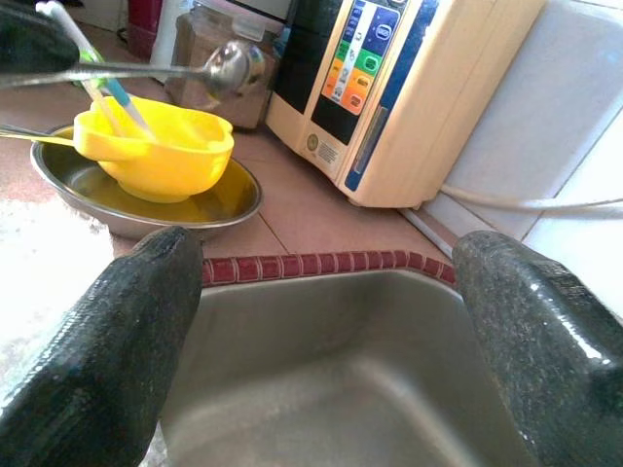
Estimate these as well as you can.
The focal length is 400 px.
Query: In terms of distance to the camera, which is greater: the point at 308,125 or the point at 568,424?
Result: point at 308,125
Query: What distance is the point at 187,138 from the camera at (centimeters)?
Result: 34.4
Query: How far off is the point at 109,247 from whoever took this picture (centimeters)?
Result: 20.9
Query: How far apart are the point at 109,247 and the point at 550,355 in real space, point to point (centimeters)?
Result: 20.8
Query: which one is more distant the point at 69,367 or the point at 501,48
Result: point at 501,48
Query: What's the depth of the point at 550,355 in this frame (centimeters)?
Result: 6.3
Query: Calculate the distance from the point at 501,48 to the point at 568,424. Use centimeters.
Result: 40.7
